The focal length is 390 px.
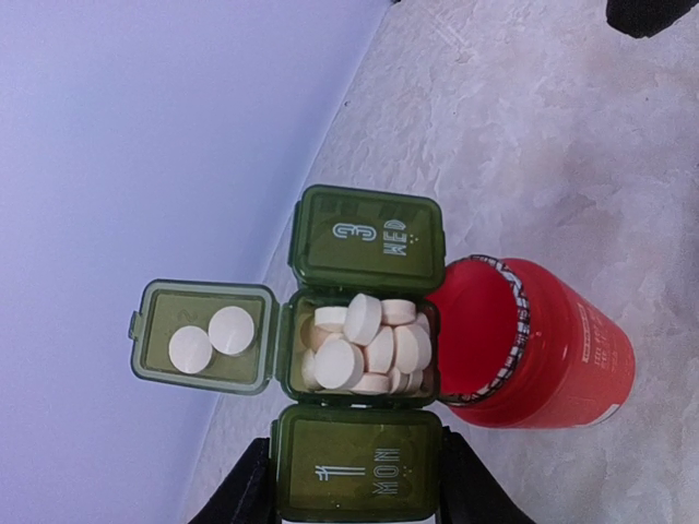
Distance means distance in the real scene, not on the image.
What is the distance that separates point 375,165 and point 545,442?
0.974ft

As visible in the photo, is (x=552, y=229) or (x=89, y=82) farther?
(x=89, y=82)

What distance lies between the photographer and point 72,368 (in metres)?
0.44

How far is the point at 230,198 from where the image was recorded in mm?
512

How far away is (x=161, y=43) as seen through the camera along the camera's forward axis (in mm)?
415

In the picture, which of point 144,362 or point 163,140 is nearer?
point 144,362

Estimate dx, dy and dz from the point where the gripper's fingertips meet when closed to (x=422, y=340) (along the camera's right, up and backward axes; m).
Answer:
(0.017, 0.031, 0.000)

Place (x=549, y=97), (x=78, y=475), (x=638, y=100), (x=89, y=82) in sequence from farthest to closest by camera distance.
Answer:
1. (x=78, y=475)
2. (x=89, y=82)
3. (x=549, y=97)
4. (x=638, y=100)

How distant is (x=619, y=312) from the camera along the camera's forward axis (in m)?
0.15

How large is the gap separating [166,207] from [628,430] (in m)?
0.52

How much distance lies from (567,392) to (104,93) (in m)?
0.55

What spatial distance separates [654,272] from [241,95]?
0.51 metres

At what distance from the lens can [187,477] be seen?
55.3 centimetres

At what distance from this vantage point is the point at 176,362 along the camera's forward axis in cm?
9.0

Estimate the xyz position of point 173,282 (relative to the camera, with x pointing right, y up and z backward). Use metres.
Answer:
(-0.050, -0.005, -0.100)

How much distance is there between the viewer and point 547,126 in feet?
0.71

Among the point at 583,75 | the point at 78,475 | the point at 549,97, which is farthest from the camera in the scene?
the point at 78,475

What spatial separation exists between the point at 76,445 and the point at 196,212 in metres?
0.42

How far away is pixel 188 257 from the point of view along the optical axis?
0.50 metres

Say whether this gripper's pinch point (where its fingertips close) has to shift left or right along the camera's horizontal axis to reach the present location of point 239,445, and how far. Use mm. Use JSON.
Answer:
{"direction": "left", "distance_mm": 135}

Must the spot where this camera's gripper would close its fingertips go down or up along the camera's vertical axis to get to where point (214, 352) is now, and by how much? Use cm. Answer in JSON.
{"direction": "up", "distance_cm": 2.8}

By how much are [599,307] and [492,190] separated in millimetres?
112

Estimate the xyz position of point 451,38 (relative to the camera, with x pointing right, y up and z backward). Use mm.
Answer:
(104, 231, -344)

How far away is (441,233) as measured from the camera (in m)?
0.11

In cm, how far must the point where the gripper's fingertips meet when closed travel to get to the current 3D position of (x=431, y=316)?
4.2

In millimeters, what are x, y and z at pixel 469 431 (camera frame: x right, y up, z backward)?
(66, -95, -195)

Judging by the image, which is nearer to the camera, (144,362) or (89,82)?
(144,362)
